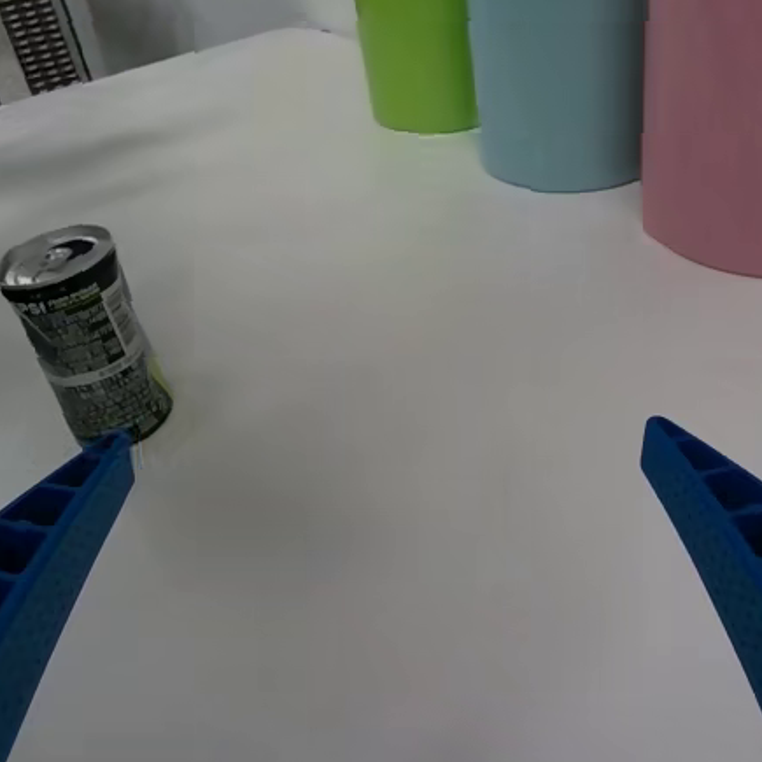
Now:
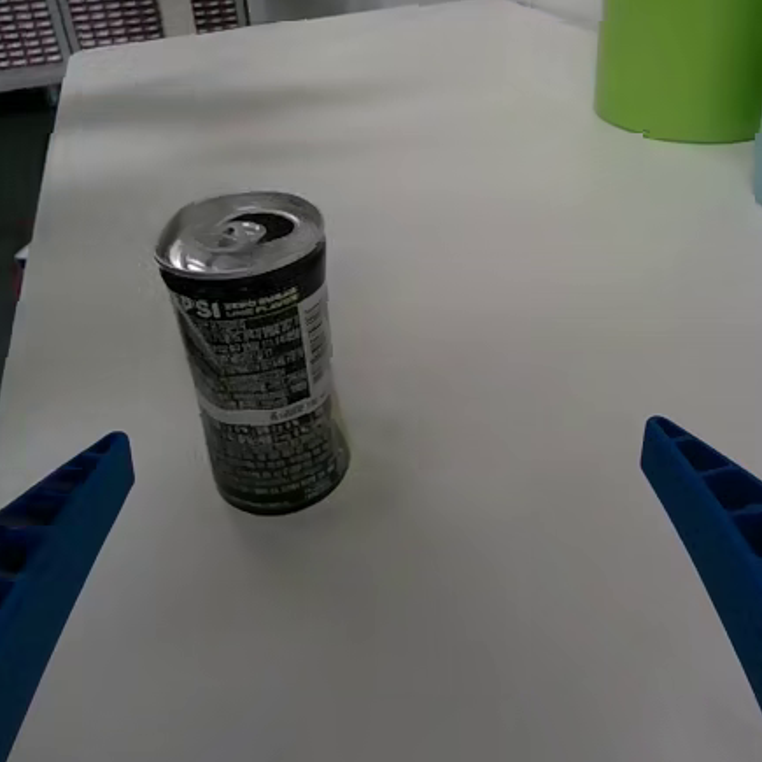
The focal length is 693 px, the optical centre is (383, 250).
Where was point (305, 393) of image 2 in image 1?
[121, 354]
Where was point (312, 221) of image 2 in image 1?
[106, 239]
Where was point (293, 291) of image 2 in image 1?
[95, 285]
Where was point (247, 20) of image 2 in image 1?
[85, 66]
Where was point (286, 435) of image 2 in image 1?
[114, 386]
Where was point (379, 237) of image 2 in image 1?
[195, 248]
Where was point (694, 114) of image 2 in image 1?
[439, 109]
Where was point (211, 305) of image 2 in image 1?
[38, 305]
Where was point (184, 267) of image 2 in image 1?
[16, 283]
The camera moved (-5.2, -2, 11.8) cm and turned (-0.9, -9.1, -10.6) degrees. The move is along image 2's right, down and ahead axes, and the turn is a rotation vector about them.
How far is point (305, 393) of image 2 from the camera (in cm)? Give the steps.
Same point in image 1: (121, 354)
Lens distortion: small
With the camera's turn undone = (121, 354) rotated by (0.9, 9.1, 10.6) degrees = (228, 301)
Parallax in y = 301 − 393 = -92 px
Pixels from centre = 301 − 250 = 51 px
Depth = (focal length × move down − pixels from centre × move ahead) ÷ parallax = (693 × (-2) − 51 × 11.8) ÷ (-92) = (-1386 − 601.8) ÷ (-92) = -1987.8 ÷ (-92) = 21.6 cm
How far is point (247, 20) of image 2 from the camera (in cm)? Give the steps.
Same point in image 1: (85, 66)
Lens distortion: small
With the camera's turn undone = (85, 66) rotated by (0.9, 9.1, 10.6) degrees = (244, 24)
Parallax in y = 24 − 20 = 4 px, too small to triangulate
Depth ≈ 333.8 cm
